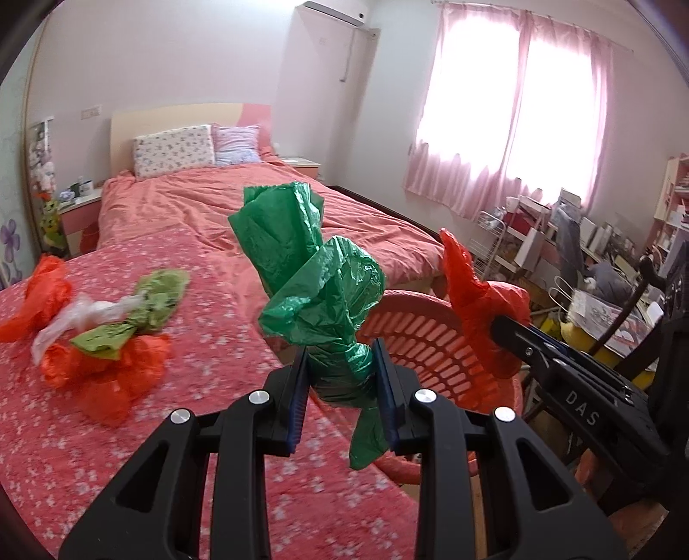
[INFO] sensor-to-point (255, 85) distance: 6 feet
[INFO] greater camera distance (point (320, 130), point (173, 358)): Point (320, 130)
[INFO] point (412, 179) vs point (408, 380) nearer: Point (408, 380)
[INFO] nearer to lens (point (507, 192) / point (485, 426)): Point (485, 426)
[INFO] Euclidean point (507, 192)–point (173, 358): 8 feet
